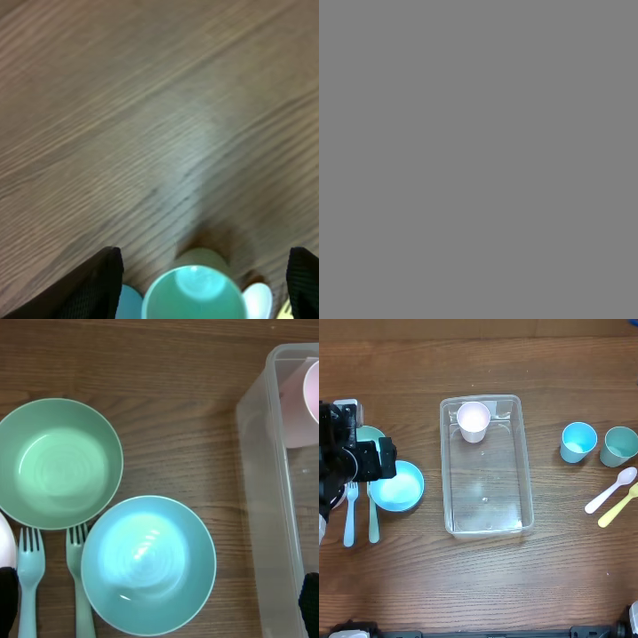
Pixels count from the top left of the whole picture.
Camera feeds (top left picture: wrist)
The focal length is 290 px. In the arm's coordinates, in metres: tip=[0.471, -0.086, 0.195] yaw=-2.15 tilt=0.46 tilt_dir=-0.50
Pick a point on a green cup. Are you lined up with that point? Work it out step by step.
Green cup: at (194, 299)
Spot straight below the gripper: (208, 197)
Gap right in the image ≈ -0.013 m
Gap up in the image ≈ -0.104 m
Image right, in the arm's axes = (cos(yaw), sin(yaw)) = (cos(-2.15), sin(-2.15)) = (-0.547, -0.837)
Image up, in the arm's axes = (-sin(yaw), cos(yaw)) = (0.837, -0.547)
Move = gap right × image right + gap up × image up = -0.013 × (-0.547, -0.837) + (-0.104) × (0.837, -0.547) = (-0.080, 0.068) m
Goal = tip + move = (0.471, -0.086) + (-0.080, 0.068) = (0.391, -0.018) m
Distance to move = √((-0.080)² + 0.068²) = 0.105 m
Lined up (within 0.02 m)? 0.105 ≥ 0.02, so no
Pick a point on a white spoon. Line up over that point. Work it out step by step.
White spoon: at (256, 300)
Spot straight below the gripper: (208, 197)
Gap right in the image ≈ 0.048 m
Gap up in the image ≈ -0.100 m
Image right, in the arm's axes = (cos(yaw), sin(yaw)) = (cos(-2.15), sin(-2.15)) = (-0.547, -0.837)
Image up, in the arm's axes = (-sin(yaw), cos(yaw)) = (0.837, -0.547)
Move = gap right × image right + gap up × image up = 0.048 × (-0.547, -0.837) + (-0.100) × (0.837, -0.547) = (-0.110, 0.015) m
Goal = tip + move = (0.471, -0.086) + (-0.110, 0.015) = (0.361, -0.071) m
Distance to move = √((-0.110)² + 0.015²) = 0.111 m
Lined up to begin with (within 0.02 m)? 0.111 ≥ 0.02, so no
